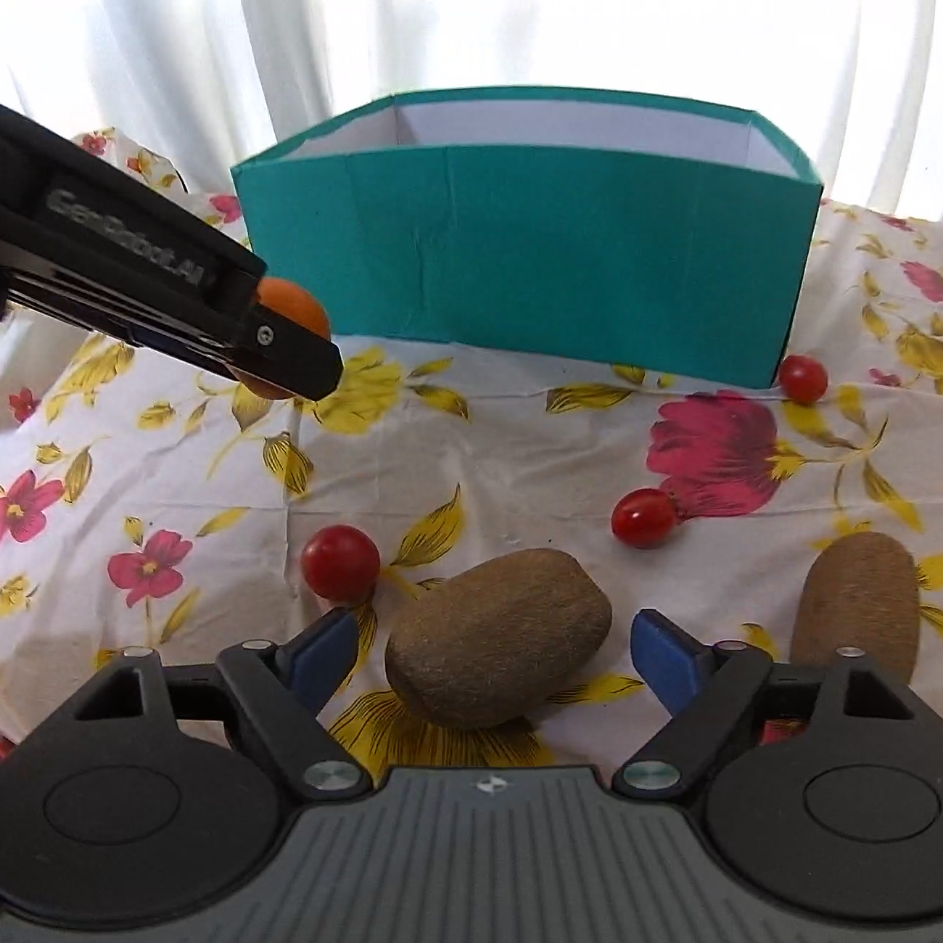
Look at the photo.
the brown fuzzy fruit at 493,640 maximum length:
6 cm.
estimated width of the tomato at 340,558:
3 cm.
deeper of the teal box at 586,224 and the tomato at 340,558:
The teal box.
